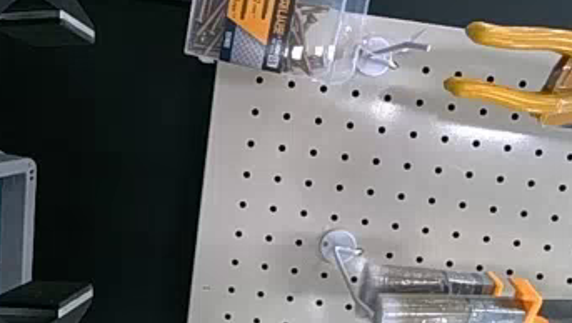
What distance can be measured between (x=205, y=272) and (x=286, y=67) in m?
0.21

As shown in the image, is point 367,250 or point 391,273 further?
point 367,250

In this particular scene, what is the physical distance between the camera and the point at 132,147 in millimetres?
349

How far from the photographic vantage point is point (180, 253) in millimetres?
362

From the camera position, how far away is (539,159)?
34.5cm

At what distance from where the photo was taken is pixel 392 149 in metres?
0.34

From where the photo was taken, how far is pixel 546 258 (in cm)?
35.8

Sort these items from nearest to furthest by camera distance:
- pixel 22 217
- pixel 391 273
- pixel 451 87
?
pixel 451 87 < pixel 391 273 < pixel 22 217

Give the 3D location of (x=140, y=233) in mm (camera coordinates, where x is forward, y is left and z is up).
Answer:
(360, 149, -75)

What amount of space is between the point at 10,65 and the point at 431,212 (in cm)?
43.2

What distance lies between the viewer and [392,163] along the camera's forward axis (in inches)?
13.44

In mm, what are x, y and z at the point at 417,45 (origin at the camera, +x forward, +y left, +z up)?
(318, -113, 100)

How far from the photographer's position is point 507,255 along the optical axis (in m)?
0.36

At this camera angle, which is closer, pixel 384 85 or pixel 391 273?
pixel 391 273

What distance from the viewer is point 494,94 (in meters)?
0.25

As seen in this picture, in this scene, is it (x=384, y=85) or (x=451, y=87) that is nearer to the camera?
(x=451, y=87)

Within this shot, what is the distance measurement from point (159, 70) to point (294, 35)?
146 mm

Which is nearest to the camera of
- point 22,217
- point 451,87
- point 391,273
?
point 451,87

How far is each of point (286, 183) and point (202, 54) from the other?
138 mm

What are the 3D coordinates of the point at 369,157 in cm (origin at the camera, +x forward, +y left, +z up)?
(34.0, -7.6, 0.4)

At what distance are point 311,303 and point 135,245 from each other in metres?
0.19

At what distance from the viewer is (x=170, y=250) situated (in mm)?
362

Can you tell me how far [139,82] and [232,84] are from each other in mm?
95
